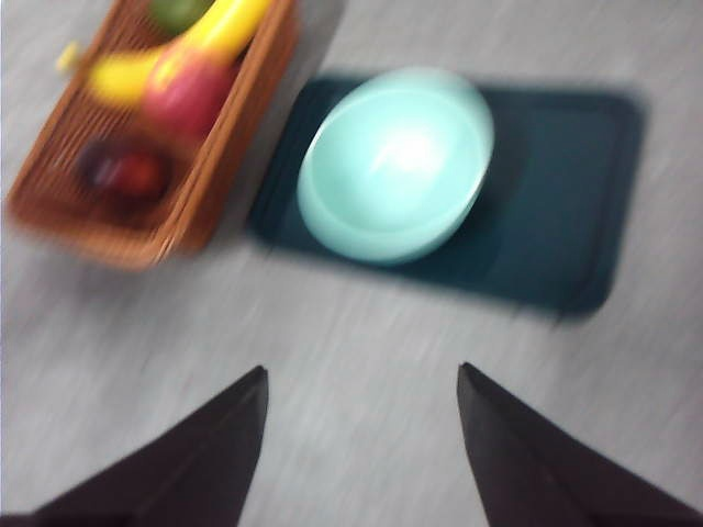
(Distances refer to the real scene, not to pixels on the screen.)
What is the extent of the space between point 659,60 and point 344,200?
0.24 m

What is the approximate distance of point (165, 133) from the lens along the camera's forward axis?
0.46m

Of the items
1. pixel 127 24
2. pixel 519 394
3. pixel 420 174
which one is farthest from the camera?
pixel 127 24

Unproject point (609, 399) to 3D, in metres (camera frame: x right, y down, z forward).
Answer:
(0.141, 0.078, 0.283)

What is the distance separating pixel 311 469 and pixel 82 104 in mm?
368

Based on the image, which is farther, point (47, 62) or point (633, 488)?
point (47, 62)

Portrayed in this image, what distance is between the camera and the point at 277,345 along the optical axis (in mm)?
360

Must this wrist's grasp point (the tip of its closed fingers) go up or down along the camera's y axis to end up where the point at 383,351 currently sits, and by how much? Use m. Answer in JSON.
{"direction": "down", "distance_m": 0.031}

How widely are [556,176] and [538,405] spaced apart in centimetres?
15.1

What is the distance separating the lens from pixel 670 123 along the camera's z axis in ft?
1.07

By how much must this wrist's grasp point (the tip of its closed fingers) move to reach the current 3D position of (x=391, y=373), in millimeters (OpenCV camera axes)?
(20, 44, 203)

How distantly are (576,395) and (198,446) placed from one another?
26.0 cm

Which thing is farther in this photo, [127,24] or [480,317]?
[127,24]

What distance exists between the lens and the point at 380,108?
0.36 metres

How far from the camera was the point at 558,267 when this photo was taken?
31.3 cm

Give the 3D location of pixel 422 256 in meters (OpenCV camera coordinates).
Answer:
(0.044, -0.004, 0.347)

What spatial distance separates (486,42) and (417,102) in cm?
10.4

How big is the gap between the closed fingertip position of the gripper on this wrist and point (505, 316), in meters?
0.21

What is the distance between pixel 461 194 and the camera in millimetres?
306

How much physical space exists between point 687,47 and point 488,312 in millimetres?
232

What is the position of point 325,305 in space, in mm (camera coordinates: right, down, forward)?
(-25, 32, 360)

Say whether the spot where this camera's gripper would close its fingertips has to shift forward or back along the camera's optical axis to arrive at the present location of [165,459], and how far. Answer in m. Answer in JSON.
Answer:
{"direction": "back", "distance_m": 0.043}

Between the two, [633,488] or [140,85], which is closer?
[633,488]

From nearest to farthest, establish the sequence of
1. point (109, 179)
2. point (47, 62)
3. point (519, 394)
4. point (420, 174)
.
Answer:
point (519, 394) → point (420, 174) → point (109, 179) → point (47, 62)

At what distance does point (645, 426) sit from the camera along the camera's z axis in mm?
273

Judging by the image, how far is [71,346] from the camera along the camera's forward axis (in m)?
0.42

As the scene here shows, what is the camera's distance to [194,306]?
0.40m
